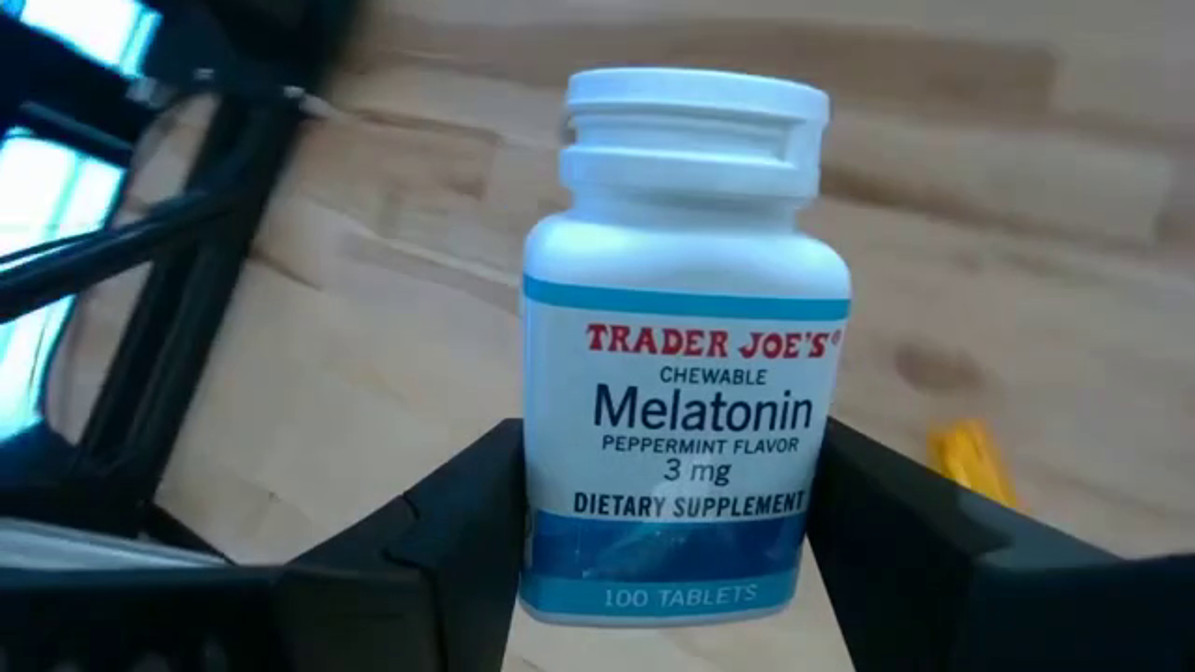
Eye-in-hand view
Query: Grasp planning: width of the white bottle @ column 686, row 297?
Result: Roughly 4 centimeters
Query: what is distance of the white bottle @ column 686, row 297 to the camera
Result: Roughly 8 centimeters
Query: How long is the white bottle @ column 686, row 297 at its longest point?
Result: Roughly 8 centimeters
